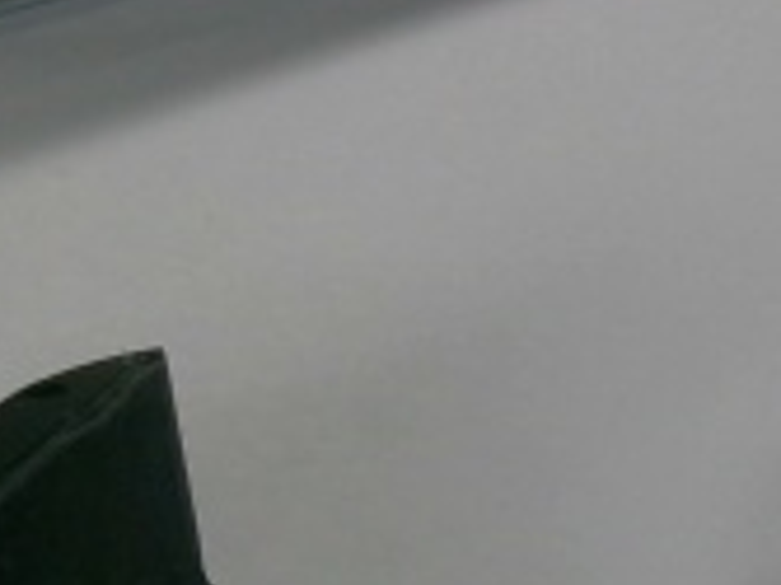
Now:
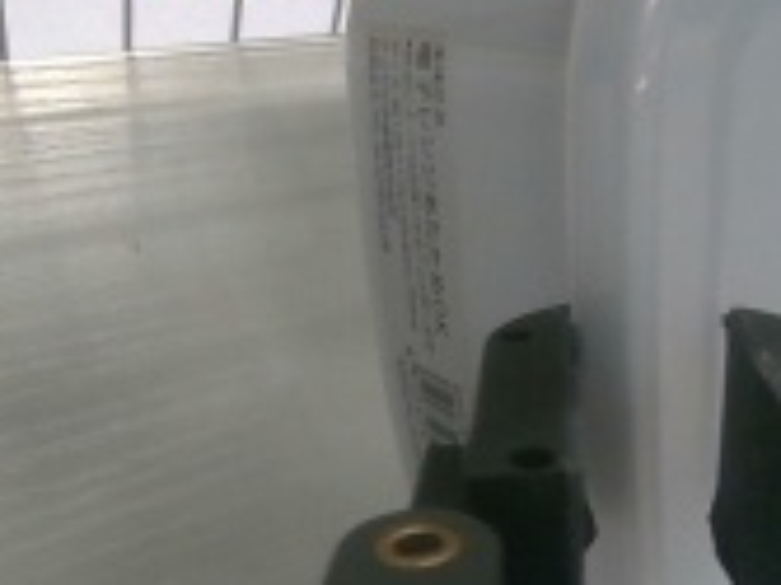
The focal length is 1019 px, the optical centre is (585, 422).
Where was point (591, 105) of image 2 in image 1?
out of view
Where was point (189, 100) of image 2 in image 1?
out of view
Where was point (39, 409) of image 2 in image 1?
out of view
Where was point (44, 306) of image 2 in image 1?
out of view
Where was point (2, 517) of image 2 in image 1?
out of view
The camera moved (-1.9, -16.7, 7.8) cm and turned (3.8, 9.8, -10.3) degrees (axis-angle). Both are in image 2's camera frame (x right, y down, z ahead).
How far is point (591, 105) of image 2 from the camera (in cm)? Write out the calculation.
Match in image 1: out of view, so can't triangulate
Estimated depth ≈ 9.9 cm
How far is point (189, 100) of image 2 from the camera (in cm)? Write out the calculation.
Match in image 1: out of view, so can't triangulate
Estimated depth ≈ 22.3 cm
